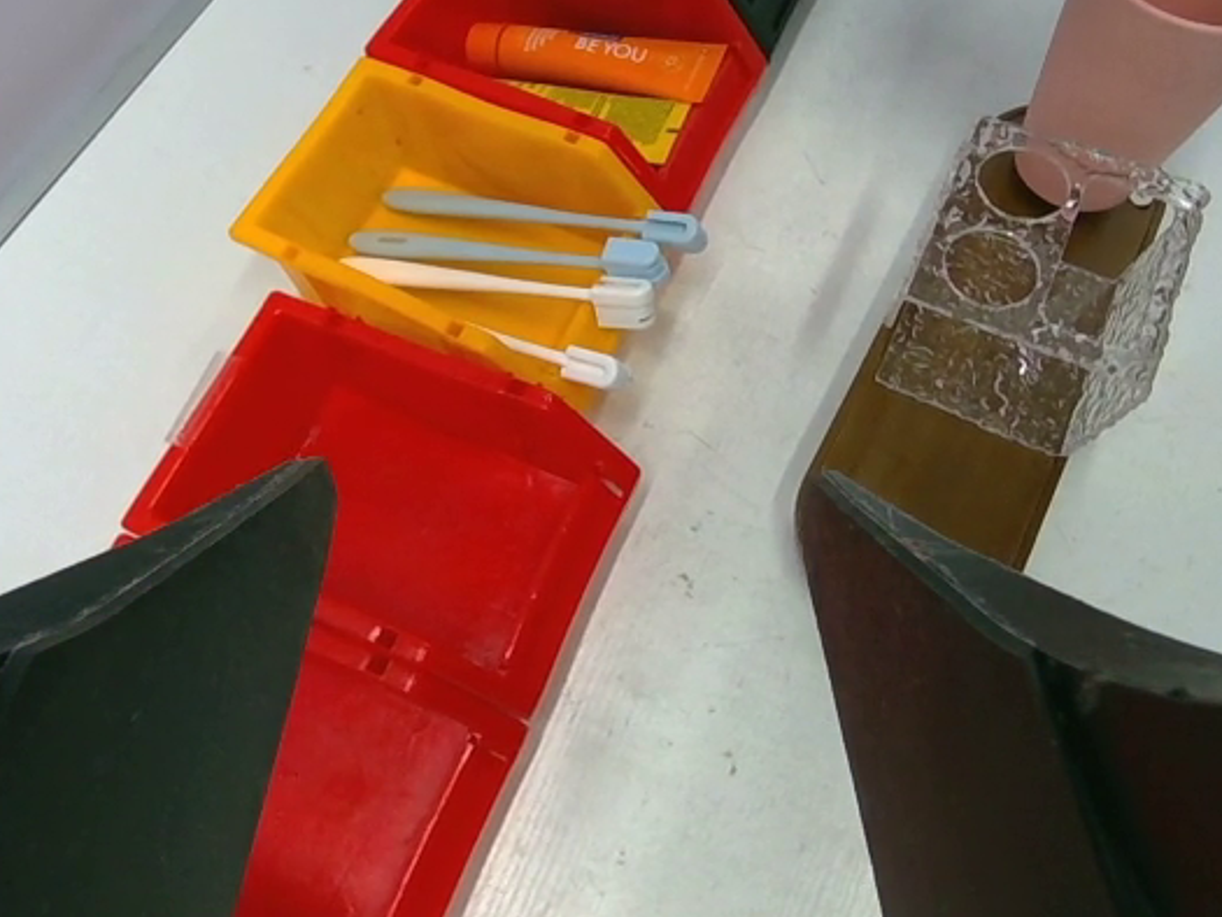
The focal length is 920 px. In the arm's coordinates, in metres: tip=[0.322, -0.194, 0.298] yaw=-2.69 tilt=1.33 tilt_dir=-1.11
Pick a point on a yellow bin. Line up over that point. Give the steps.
Yellow bin: at (394, 129)
Spot straight below the gripper: (623, 694)
Error right in the picture ≈ -0.122 m
Error up in the picture ≈ 0.286 m
Picture right, in the arm's axes = (cos(yaw), sin(yaw)) = (cos(-2.69), sin(-2.69)) = (-0.900, -0.436)
Picture up, in the arm's axes = (-sin(yaw), cos(yaw)) = (0.436, -0.900)
Move = error right * picture right + error up * picture up = -0.122 * (-0.900, -0.436) + 0.286 * (0.436, -0.900) = (0.234, -0.204) m
Goal = tip + move = (0.322, -0.194) + (0.234, -0.204) = (0.556, -0.398) m
Length of the move = sqrt(0.234^2 + (-0.204)^2) = 0.310 m
Lined up to begin with (within 0.02 m)? 0.310 >= 0.02, so no
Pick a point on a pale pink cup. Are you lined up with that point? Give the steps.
Pale pink cup: at (1164, 33)
Spot straight below the gripper: (623, 694)
Error right in the picture ≈ 0.208 m
Error up in the picture ≈ 0.217 m
Picture right, in the arm's axes = (cos(yaw), sin(yaw)) = (cos(-2.69), sin(-2.69)) = (-0.900, -0.436)
Picture up, in the arm's axes = (-sin(yaw), cos(yaw)) = (0.436, -0.900)
Move = error right * picture right + error up * picture up = 0.208 * (-0.900, -0.436) + 0.217 * (0.436, -0.900) = (-0.093, -0.286) m
Goal = tip + move = (0.322, -0.194) + (-0.093, -0.286) = (0.229, -0.480) m
Length of the move = sqrt((-0.093)^2 + (-0.286)^2) = 0.301 m
Lined up (within 0.02 m)? 0.301 >= 0.02, so no
